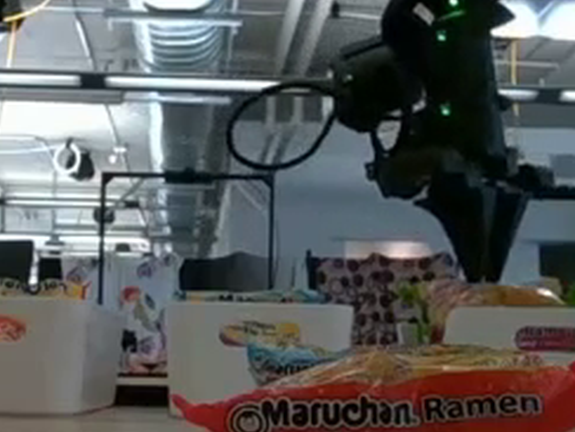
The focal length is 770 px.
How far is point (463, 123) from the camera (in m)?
0.60
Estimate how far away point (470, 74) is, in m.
0.60
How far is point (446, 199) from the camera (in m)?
0.59
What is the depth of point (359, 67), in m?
0.66
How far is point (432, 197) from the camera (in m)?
0.59
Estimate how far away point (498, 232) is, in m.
0.62
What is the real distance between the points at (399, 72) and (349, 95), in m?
0.04
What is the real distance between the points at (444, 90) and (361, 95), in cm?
7.5
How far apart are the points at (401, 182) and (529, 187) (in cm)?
17.9
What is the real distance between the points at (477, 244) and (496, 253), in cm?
4.3
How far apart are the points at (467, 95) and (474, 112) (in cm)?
1.4
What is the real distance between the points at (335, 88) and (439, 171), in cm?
16.7
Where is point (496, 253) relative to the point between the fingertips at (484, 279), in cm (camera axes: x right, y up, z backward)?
1.3, 2.1, -0.9
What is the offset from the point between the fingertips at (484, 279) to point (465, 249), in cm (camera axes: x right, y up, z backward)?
-2.0, 2.4, 1.6
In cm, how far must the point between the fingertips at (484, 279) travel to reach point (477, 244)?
3.8
